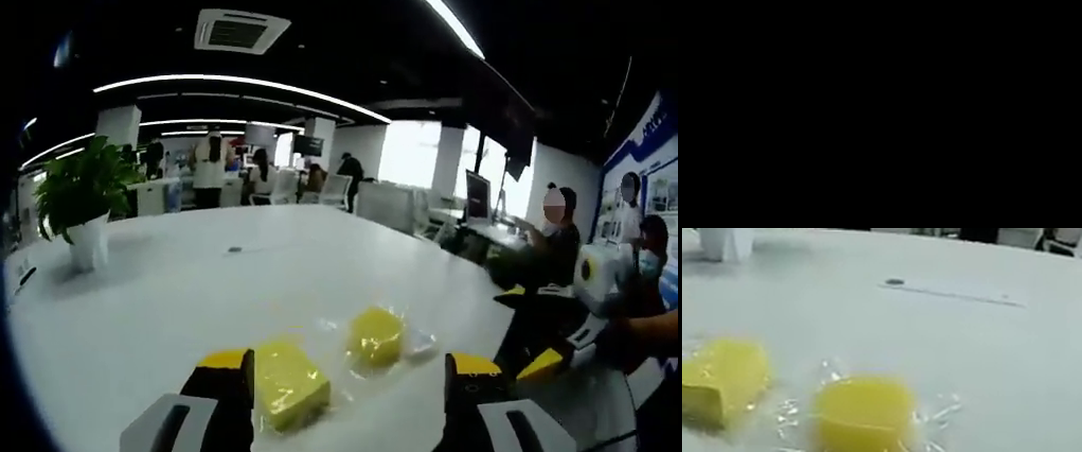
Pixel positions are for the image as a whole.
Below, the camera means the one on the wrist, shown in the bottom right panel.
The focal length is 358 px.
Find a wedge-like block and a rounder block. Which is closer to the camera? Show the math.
Wedge-like block: at (716, 381), depth ~ 29.8 cm
Rounder block: at (865, 420), depth ~ 25.4 cm
Depths: 25.4 < 29.8
Answer: rounder block
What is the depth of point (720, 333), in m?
0.483
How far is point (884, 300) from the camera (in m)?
0.600
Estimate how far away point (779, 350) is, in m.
0.437
